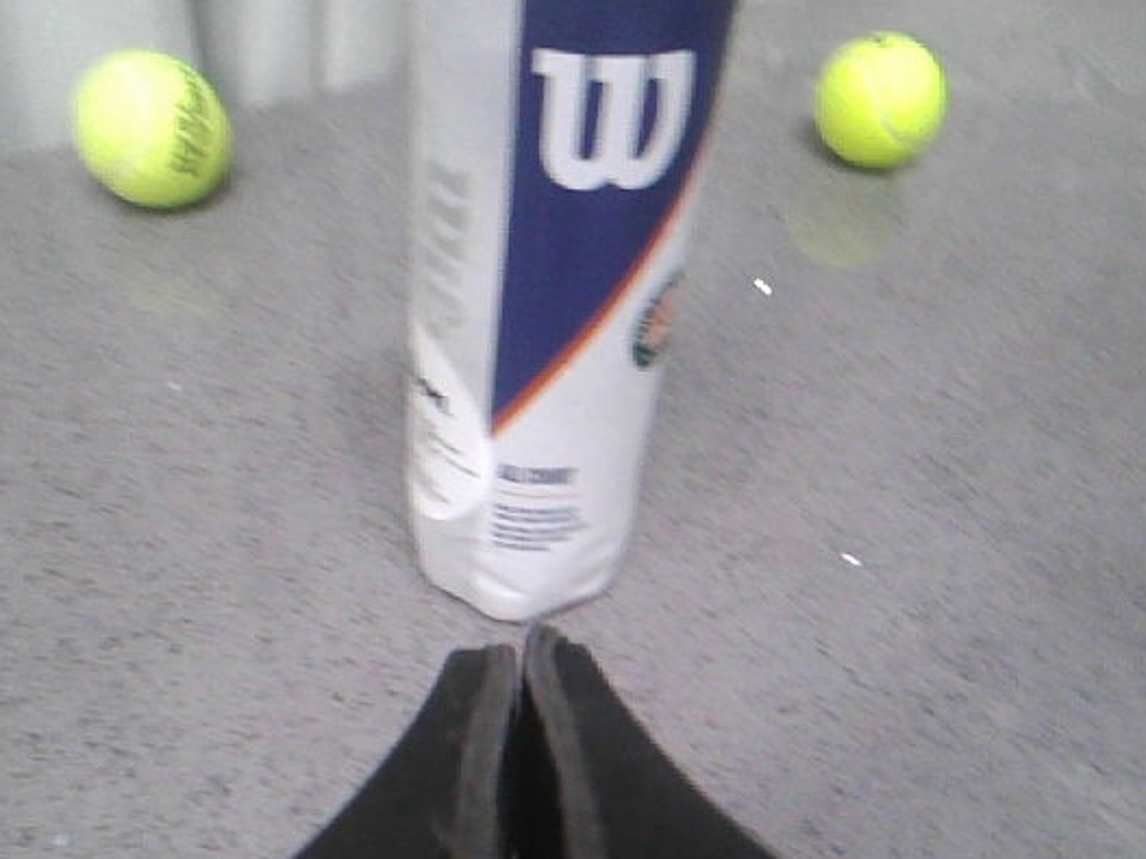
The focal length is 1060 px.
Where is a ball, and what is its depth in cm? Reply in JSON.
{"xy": [151, 120], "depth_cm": 45.8}
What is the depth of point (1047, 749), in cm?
32.8
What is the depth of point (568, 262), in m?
0.243
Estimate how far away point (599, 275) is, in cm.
24.6
